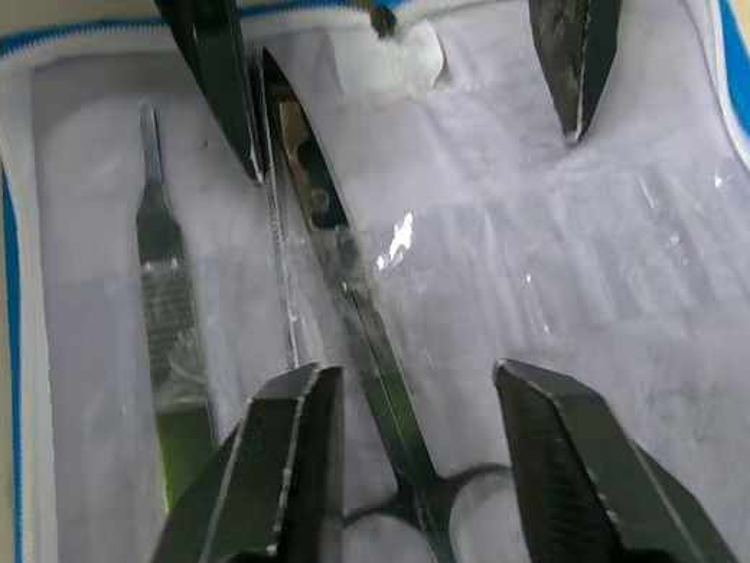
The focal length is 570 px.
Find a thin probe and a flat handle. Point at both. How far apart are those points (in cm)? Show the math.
Thin probe: pixel (283, 276), depth ≈ 12.0 cm
Flat handle: pixel (172, 319), depth ≈ 11.6 cm
Difference in the image plane ≈ 2.4 cm
Depth difference = 12.0 - 11.6 = 0.4 cm
Straight-line distance = √(difference in the image plane² + depth difference²) = √(2.4² + 0.4²) = 2.4 cm
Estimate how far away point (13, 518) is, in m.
0.106
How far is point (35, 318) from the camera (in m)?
0.114
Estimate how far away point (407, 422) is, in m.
0.112
